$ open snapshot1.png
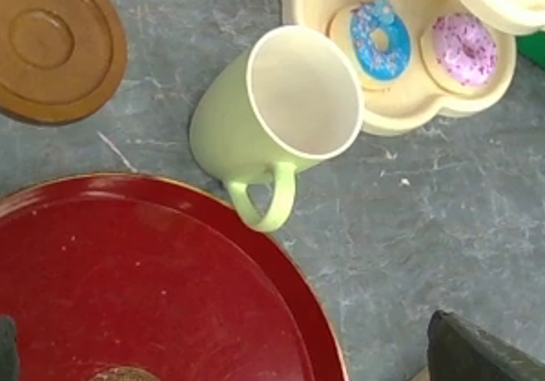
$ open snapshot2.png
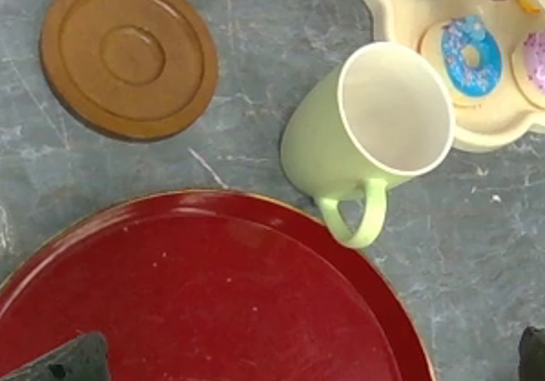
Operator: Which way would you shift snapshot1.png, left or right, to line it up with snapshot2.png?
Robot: Right
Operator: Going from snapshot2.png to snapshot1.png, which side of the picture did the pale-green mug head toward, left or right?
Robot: Left
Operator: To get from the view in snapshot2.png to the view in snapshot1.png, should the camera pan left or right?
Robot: Right
